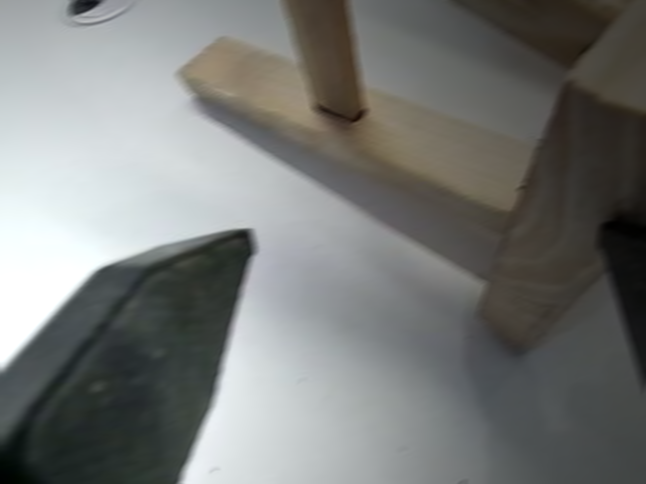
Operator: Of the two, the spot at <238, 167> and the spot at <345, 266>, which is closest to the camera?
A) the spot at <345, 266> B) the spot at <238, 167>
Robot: A
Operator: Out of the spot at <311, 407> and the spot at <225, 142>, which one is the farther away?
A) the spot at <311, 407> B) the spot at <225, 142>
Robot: B
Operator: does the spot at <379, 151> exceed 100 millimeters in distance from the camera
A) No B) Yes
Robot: B
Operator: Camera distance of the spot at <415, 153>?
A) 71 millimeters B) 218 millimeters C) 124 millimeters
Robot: B
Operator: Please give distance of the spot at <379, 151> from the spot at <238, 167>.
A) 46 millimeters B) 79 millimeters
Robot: B
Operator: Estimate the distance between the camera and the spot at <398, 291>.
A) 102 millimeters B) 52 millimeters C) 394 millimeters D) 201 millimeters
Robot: D
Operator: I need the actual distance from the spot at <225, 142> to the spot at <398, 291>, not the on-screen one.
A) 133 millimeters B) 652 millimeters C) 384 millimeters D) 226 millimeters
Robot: A
